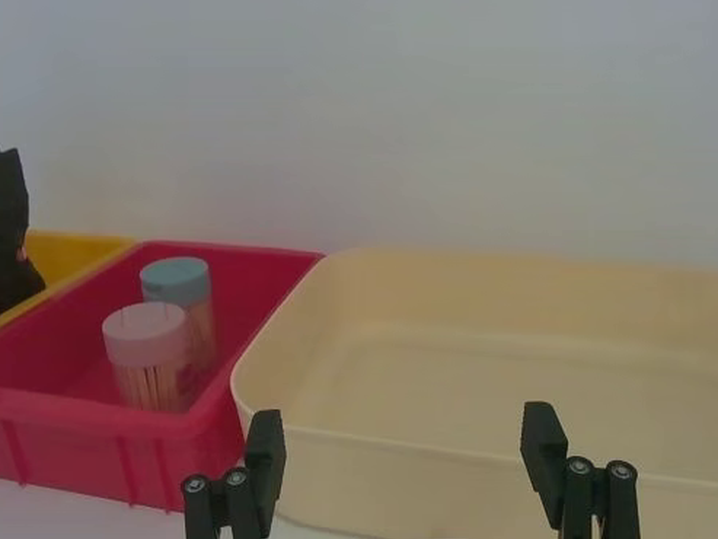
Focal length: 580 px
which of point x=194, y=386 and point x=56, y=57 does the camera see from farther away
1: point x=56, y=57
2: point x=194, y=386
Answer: 1
